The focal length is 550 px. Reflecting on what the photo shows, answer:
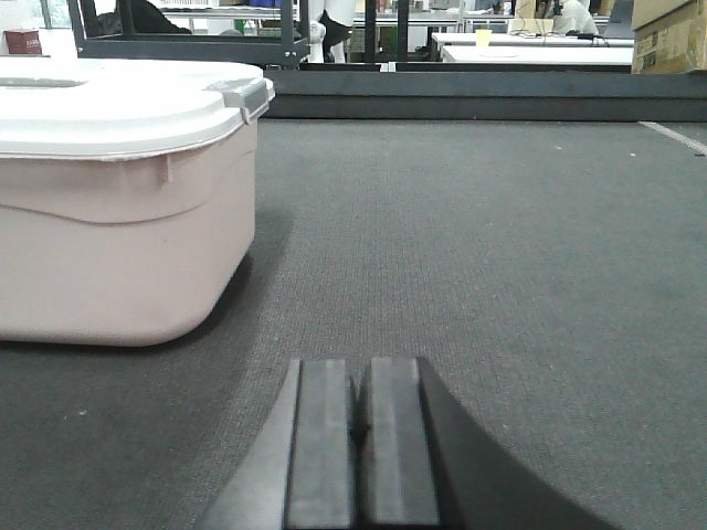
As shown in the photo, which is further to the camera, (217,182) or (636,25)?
(636,25)

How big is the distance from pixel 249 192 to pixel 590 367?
27.9 centimetres

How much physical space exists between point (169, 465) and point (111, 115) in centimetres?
17.3

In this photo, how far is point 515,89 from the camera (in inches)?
38.69

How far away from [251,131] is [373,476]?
15.02 inches

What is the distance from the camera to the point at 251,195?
450mm

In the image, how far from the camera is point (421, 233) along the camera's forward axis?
530 millimetres

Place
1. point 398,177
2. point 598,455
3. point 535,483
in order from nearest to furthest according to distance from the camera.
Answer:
point 535,483 < point 598,455 < point 398,177

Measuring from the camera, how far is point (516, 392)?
31.8 cm

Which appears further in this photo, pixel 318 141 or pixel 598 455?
pixel 318 141

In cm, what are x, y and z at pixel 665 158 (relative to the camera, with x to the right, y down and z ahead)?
(42.3, -12.0, 75.0)

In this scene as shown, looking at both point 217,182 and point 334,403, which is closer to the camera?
point 334,403

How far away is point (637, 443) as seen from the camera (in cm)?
28.1

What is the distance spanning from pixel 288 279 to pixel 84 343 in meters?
0.156

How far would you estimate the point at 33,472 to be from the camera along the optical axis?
0.878ft

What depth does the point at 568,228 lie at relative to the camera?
539 mm

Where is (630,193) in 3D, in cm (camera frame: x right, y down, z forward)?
(31.4, -6.0, 62.7)

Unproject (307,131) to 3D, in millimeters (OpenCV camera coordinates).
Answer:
(-78, -196, 934)

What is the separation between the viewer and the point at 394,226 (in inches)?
21.47

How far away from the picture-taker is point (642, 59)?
1083 millimetres

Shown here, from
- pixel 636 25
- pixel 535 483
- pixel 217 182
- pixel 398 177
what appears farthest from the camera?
pixel 636 25

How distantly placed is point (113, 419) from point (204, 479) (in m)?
0.075

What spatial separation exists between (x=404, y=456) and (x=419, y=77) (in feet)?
3.176
